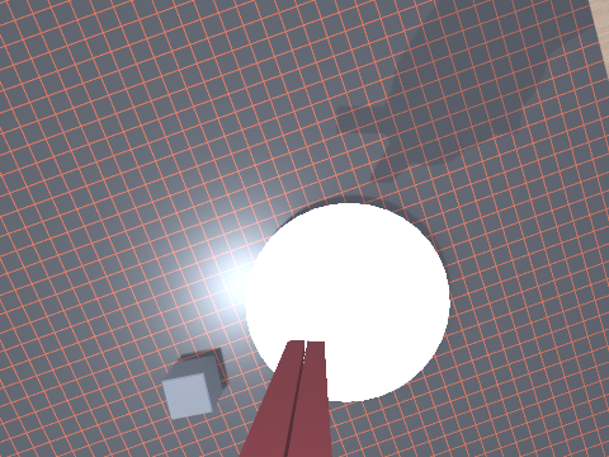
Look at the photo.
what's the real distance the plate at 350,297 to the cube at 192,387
15.2cm
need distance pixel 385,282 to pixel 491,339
11.6cm
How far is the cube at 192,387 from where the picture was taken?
33.5cm
